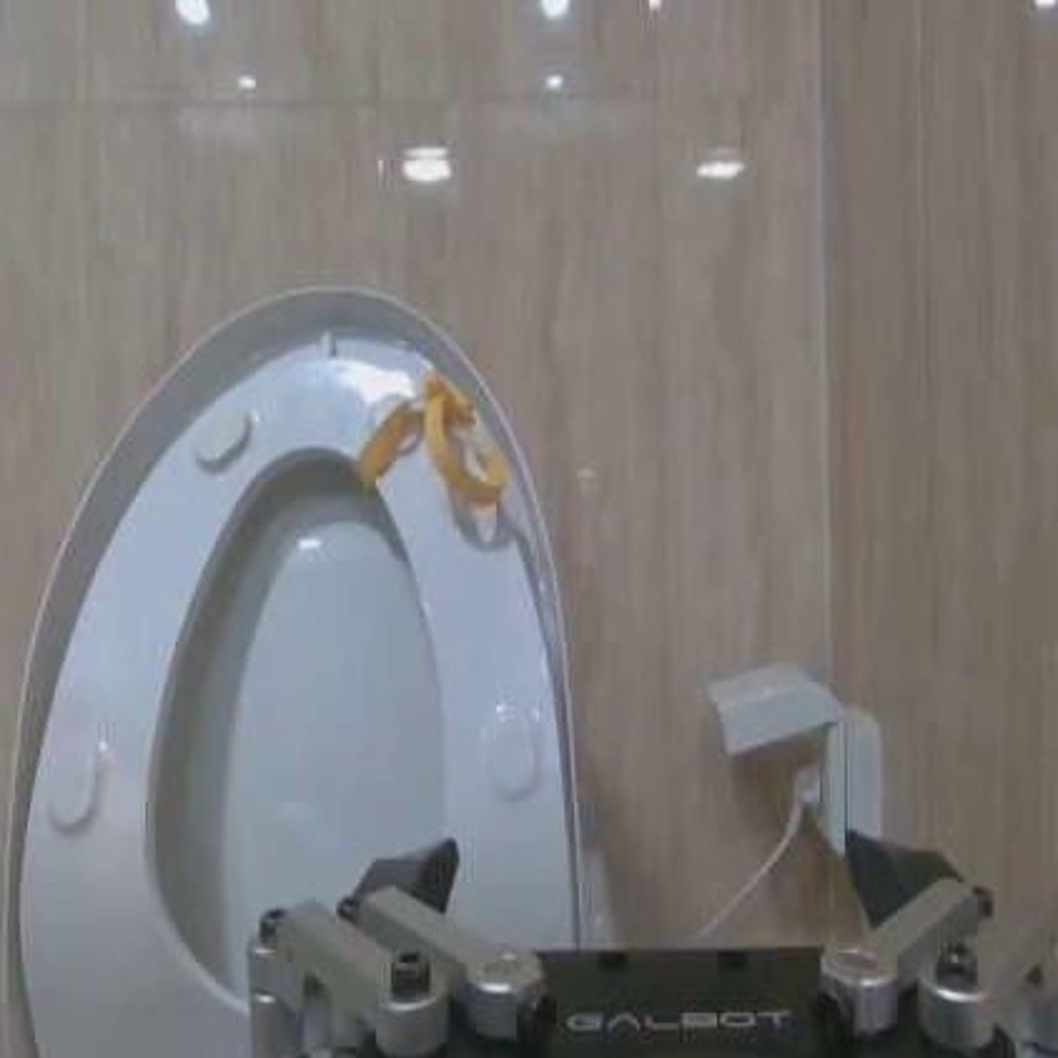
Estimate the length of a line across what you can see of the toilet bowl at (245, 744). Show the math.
Physical size: about 37.7 cm
Opposite edges: (19, 748), (571, 740)
Size in the image = sqrt((571 - 19)^2 + (748 - 740)^2) = 552 px
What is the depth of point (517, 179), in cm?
87.6
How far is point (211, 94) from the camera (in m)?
0.84
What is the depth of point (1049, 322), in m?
0.49
